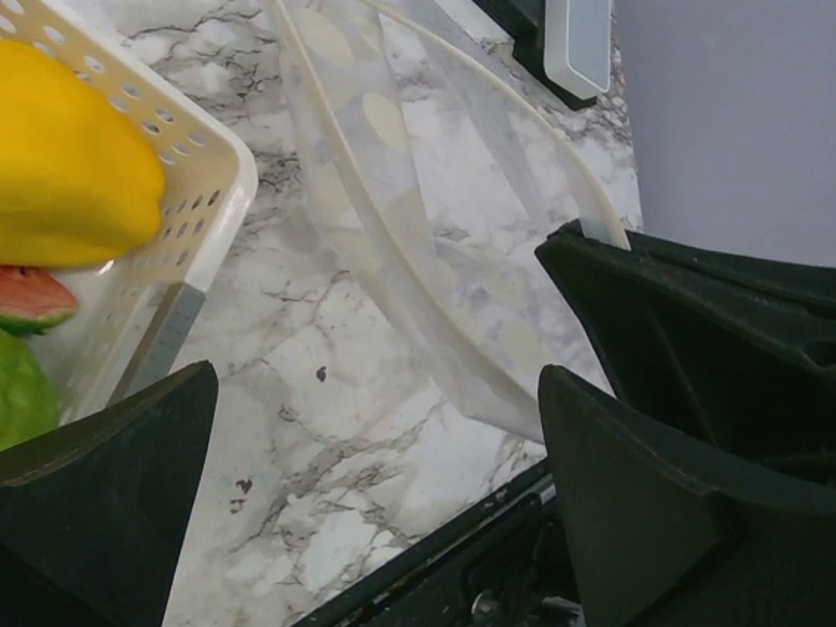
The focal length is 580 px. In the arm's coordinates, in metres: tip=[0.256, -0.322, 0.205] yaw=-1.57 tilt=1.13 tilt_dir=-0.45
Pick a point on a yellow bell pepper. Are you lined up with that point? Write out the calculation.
Yellow bell pepper: at (40, 178)
Where the gripper would land if lowered vertically: (134, 365)
Offset right in the picture ~ -0.058 m
Offset up in the picture ~ 0.066 m
Picture right, in the arm's axes = (cos(yaw), sin(yaw)) = (cos(-1.57), sin(-1.57)) = (0.001, -1.000)
Picture up, in the arm's axes = (-sin(yaw), cos(yaw)) = (1.000, 0.001)
Move = offset right * picture right + offset up * picture up = -0.058 * (0.001, -1.000) + 0.066 * (1.000, 0.001) = (0.066, 0.058) m
New position = tip + move = (0.256, -0.322) + (0.066, 0.058) = (0.322, -0.264) m
Length of the move = sqrt(0.066**2 + 0.058**2) = 0.088 m
Lined up (within 0.02 m)? 0.088 >= 0.02, so no
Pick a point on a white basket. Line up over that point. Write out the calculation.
White basket: at (142, 300)
Where the gripper would land if lowered vertically: (134, 365)
Offset right in the picture ~ -0.014 m
Offset up in the picture ~ 0.028 m
Picture right, in the arm's axes = (cos(yaw), sin(yaw)) = (cos(-1.57), sin(-1.57)) = (0.001, -1.000)
Picture up, in the arm's axes = (-sin(yaw), cos(yaw)) = (1.000, 0.001)
Move = offset right * picture right + offset up * picture up = -0.014 * (0.001, -1.000) + 0.028 * (1.000, 0.001) = (0.028, 0.014) m
New position = tip + move = (0.256, -0.322) + (0.028, 0.014) = (0.284, -0.308) m
Length of the move = sqrt(0.028**2 + 0.014**2) = 0.031 m
Already lined up (within 0.02 m)? 0.031 >= 0.02, so no
